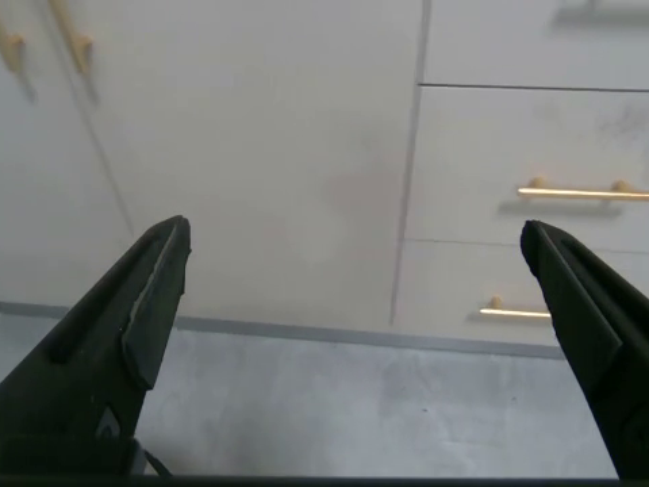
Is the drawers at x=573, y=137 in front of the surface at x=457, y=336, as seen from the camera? yes
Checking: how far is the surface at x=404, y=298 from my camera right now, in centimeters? Maybe 71.9 centimeters.
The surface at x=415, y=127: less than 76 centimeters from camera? yes
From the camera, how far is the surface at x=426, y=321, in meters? Maybe 0.751 meters.
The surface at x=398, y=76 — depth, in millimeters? It's about 478 millimeters away.
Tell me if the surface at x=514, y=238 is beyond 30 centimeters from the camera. yes
